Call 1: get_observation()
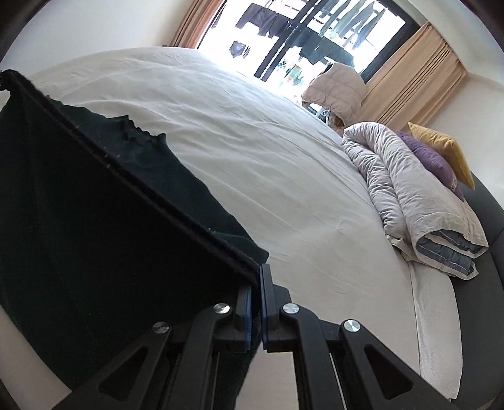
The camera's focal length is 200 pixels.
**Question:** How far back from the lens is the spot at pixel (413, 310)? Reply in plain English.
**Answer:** Seen from the camera, the spot at pixel (413, 310) lies at a depth of 42.0 centimeters.

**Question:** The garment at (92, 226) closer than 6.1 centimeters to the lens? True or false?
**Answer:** false

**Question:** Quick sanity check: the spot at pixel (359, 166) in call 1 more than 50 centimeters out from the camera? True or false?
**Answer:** true

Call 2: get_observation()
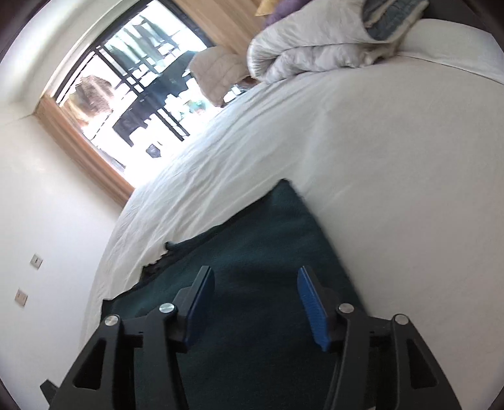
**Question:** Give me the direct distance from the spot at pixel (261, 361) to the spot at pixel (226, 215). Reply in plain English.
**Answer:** The distance separating the spot at pixel (261, 361) and the spot at pixel (226, 215) is roughly 22.0 centimeters.

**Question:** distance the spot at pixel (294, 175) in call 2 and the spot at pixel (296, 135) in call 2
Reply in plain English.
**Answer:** From the spot at pixel (294, 175) in call 2 to the spot at pixel (296, 135) in call 2 it is 12.3 centimeters.

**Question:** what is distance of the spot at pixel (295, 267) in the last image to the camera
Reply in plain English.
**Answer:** The spot at pixel (295, 267) in the last image lies at roughly 16.5 centimeters from the camera.

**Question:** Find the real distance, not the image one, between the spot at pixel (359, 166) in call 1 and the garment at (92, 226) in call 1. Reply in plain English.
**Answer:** The estimated distance from the garment at (92, 226) in call 1 to the spot at pixel (359, 166) in call 1 is 104.4 centimeters.

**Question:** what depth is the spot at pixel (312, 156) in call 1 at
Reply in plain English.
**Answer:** The z-distance from the camera to the spot at pixel (312, 156) in call 1 is 60.7 centimeters.

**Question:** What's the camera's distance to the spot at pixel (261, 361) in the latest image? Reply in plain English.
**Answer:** The camera's distance to the spot at pixel (261, 361) in the latest image comes out to 11.8 centimeters.

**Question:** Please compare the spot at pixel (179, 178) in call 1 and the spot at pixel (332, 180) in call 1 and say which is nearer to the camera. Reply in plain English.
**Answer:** Weighing the spot at pixel (179, 178) in call 1 against the spot at pixel (332, 180) in call 1 for camera distance, the nearer is the spot at pixel (179, 178) in call 1.

